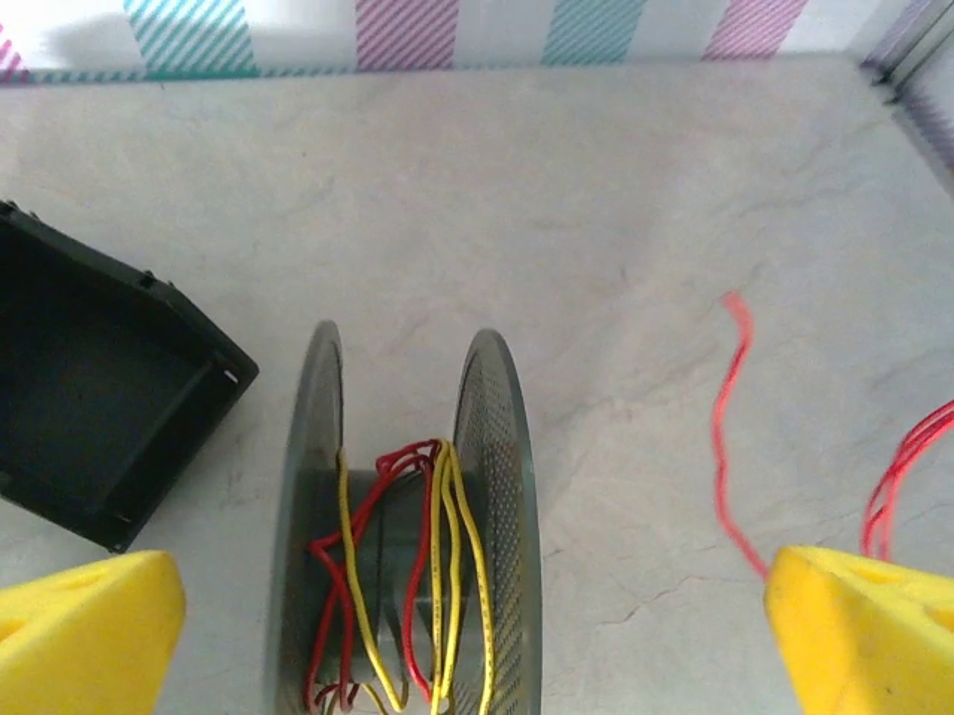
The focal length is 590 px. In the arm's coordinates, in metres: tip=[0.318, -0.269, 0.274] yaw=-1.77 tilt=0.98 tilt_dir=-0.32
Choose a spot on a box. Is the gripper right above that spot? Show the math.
Box: at (90, 404)
Where the gripper would land: (388, 655)
Gap right in the image ≈ -0.186 m
Gap up in the image ≈ 0.133 m
Image right, in the arm's axes = (cos(yaw), sin(yaw)) = (cos(-1.77), sin(-1.77)) = (-0.198, -0.980)
Image up, in the arm's axes = (-sin(yaw), cos(yaw)) = (0.980, -0.198)
Move = gap right × image right + gap up × image up = -0.186 × (-0.198, -0.980) + 0.133 × (0.980, -0.198) = (0.167, 0.156) m
Target = tip + move = (0.318, -0.269) + (0.167, 0.156) = (0.485, -0.113) m
Length of the move = √(0.167² + 0.156²) = 0.229 m
Lined up (within 0.02 m)? 0.229 ≥ 0.02, so no
